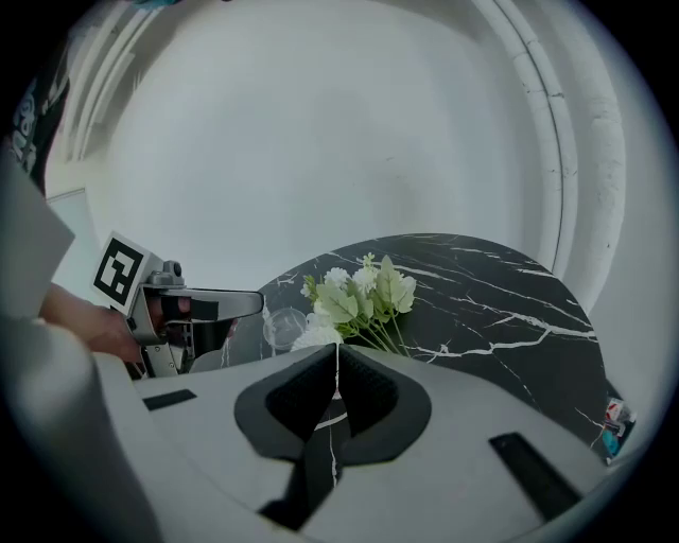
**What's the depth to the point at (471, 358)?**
About 13.7 centimeters.

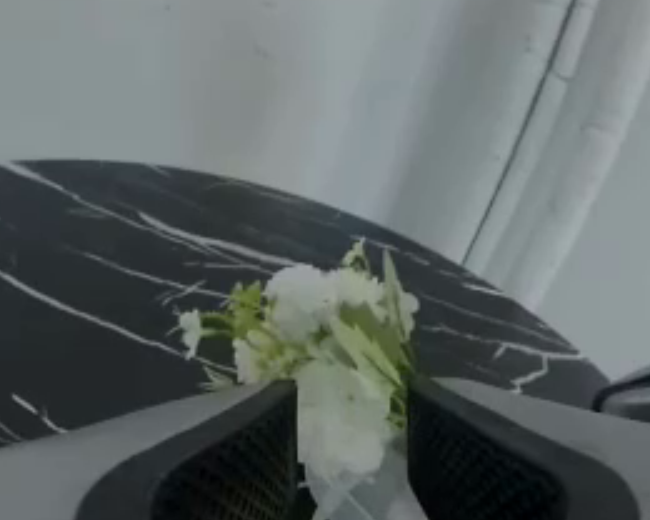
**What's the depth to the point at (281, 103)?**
About 63.1 centimeters.

